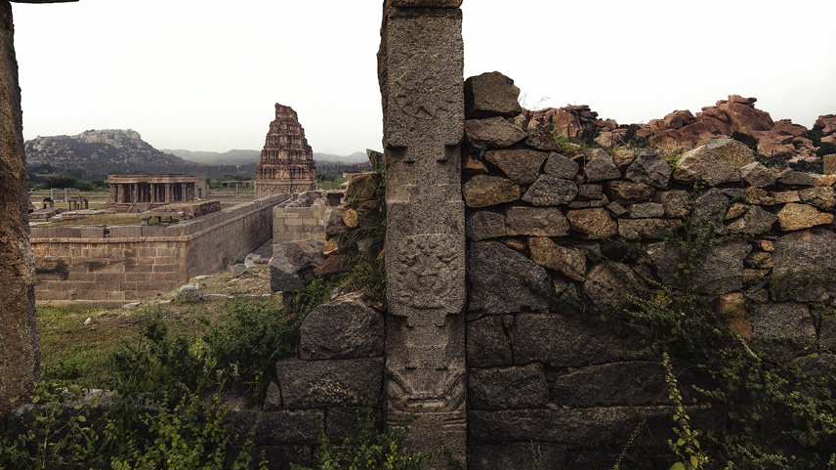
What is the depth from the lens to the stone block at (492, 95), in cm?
271.9
